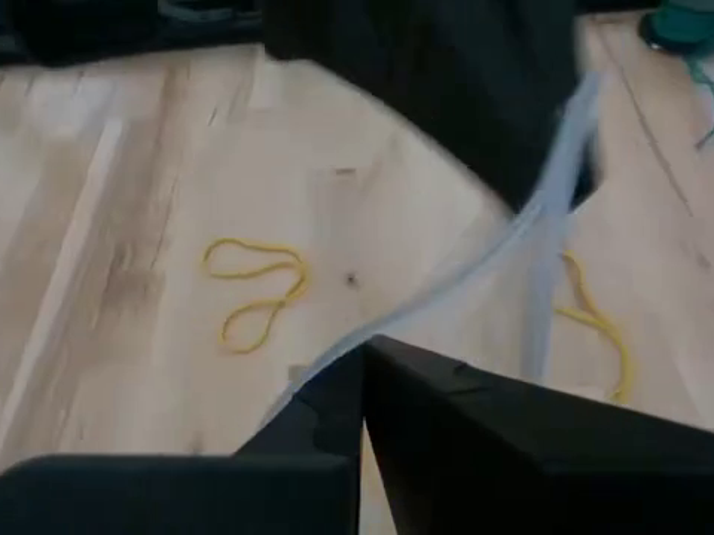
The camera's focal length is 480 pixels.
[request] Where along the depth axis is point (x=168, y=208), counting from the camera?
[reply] 35.7 cm
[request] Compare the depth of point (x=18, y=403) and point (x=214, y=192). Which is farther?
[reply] point (x=214, y=192)
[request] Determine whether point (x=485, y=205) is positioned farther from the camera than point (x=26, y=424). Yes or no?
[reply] yes
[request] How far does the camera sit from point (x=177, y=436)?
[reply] 26.7 cm
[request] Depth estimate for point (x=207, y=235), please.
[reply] 34.2 cm
